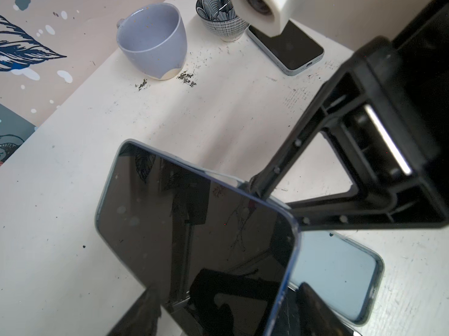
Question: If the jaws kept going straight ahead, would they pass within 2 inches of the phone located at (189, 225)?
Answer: Yes.

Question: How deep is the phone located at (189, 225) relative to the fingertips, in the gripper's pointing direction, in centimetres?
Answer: 2.9 centimetres.

